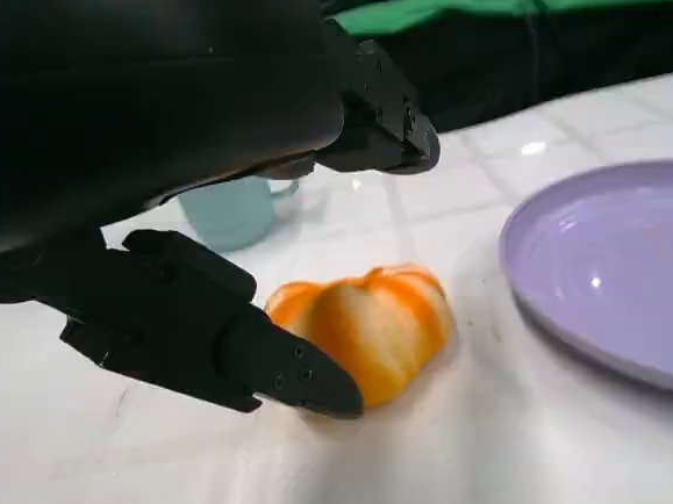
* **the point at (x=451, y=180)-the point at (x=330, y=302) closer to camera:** point at (x=330, y=302)
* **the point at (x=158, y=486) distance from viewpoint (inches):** 8
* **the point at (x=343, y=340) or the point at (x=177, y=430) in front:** point at (x=343, y=340)
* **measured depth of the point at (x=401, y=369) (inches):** 8
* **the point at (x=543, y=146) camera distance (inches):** 17
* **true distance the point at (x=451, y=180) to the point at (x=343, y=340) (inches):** 10
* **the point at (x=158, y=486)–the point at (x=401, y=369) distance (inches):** 5
